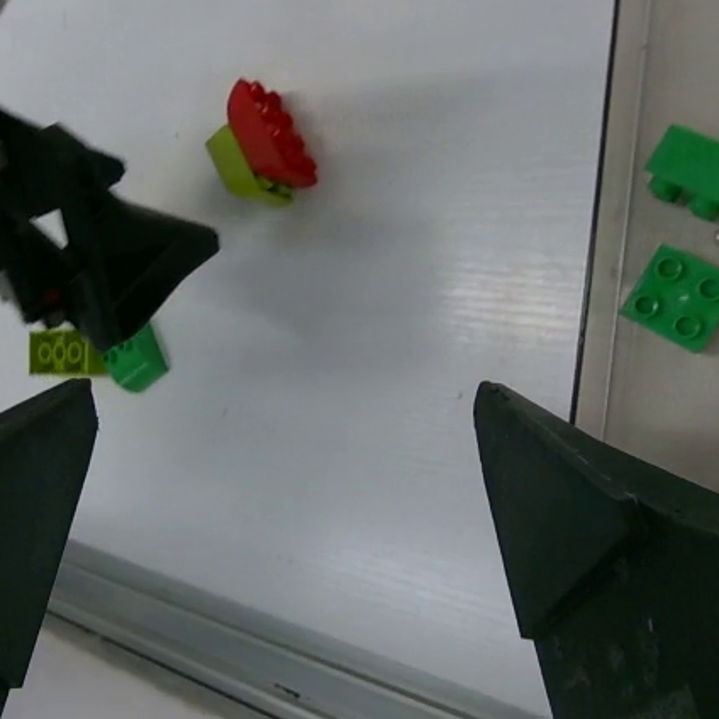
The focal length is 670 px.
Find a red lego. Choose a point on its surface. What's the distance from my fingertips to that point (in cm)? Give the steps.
Where the fingertips would meet: pixel (282, 396), depth ≈ 14.9 cm
Red lego: pixel (261, 124), depth ≈ 35.1 cm
Ahead = object depth − fingertip depth = 35.1 − 14.9 = 20.2 cm
Right of the fingertips ≈ -1.9 cm
Down from the fingertips ≈ -11.7 cm
Total distance = √(ahead² + right² + down²) = √(20.2² + (-1.9)² + (-11.7)²) = 23.4 cm
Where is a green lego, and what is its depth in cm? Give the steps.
Pixel: (684, 297)
Edge pixels: (662, 334), (701, 261)
Apparent size = √((701 − 662)² + (334 − 261)²) = 83 px
Physical size ≈ 3.0 cm
Distance from the camera = focal length × physical size / apparent size = 670 × 3.0 / 83 = 24.2 cm
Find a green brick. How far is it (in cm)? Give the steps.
Pixel: (136, 362)
Edge pixels: (114, 378), (159, 348)
Apparent size = √((159 − 114)² + (378 − 348)²) = 54 px
Physical size ≈ 3.4 cm
Distance from the camera = focal length × physical size / apparent size = 670 × 3.4 / 54 = 42.2 cm
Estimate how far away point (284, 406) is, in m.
0.373
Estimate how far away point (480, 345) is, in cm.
31.2
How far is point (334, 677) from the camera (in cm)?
35.6
